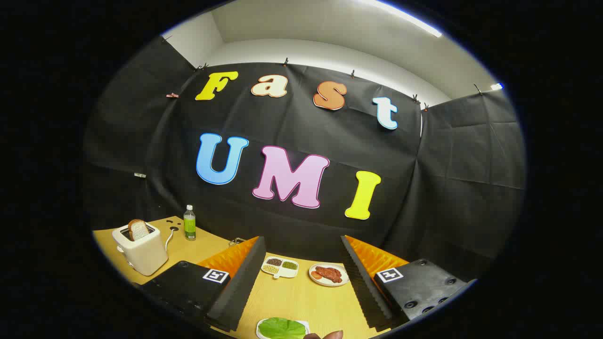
**Question:** What depth does the camera see the surface at <380, 208> at, in cm? Format: JSON
**Answer:** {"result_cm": 78.9}

**Question:** quick q: the surface at <427, 128> under 200 cm from the cam? Format: JSON
**Answer:** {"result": true}

**Question:** The surface at <427, 128> is how far from the surface at <380, 208>, in cm? Format: JSON
**Answer:** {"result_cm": 71.1}

**Question:** Does the camera see the surface at <200, 251> from a shorter distance than the surface at <363, 140>? Format: JSON
**Answer:** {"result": true}

